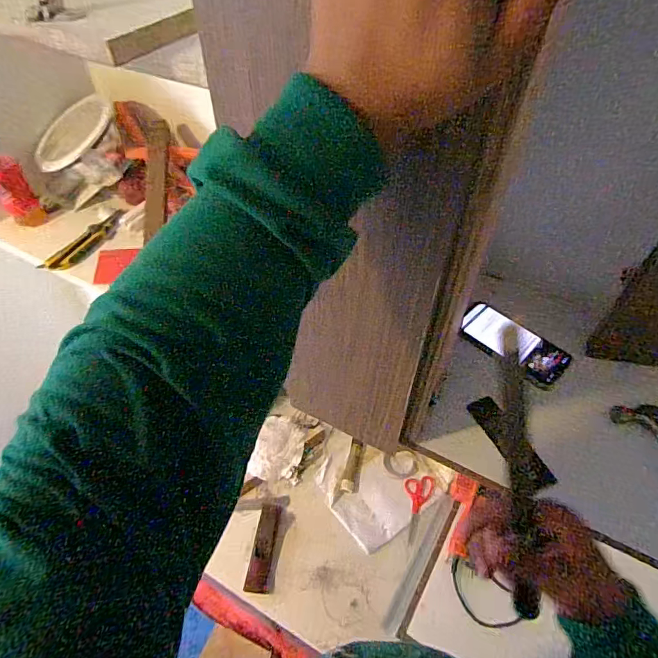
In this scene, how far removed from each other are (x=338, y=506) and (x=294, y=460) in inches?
6.55

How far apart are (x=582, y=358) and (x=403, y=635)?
68.2 centimetres

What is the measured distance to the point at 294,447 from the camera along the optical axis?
3.865ft

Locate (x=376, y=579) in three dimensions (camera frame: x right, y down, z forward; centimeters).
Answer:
(10.8, 57.4, 99.9)

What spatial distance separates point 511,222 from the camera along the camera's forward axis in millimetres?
639

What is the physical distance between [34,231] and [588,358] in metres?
1.02

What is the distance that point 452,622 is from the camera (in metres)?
0.88

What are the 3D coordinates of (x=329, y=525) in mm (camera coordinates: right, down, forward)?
(1, 489, 1084)

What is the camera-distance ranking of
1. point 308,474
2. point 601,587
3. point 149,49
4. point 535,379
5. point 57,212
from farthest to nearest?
point 308,474
point 57,212
point 535,379
point 149,49
point 601,587

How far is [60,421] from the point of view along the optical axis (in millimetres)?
210

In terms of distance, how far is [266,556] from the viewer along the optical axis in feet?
3.41

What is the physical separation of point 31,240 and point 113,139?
25.9 centimetres

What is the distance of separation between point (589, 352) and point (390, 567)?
0.69m

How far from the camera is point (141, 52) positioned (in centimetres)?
39.7

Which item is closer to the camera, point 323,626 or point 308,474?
point 323,626

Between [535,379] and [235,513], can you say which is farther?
[235,513]

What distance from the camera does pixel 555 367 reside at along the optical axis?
624 mm

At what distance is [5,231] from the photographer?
0.83 m

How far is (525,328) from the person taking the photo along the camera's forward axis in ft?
2.20

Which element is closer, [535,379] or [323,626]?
[535,379]

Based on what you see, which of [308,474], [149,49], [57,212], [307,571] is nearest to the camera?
[149,49]

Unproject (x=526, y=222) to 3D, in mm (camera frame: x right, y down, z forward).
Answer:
(286, -155, 631)

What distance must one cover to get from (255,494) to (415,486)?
410mm
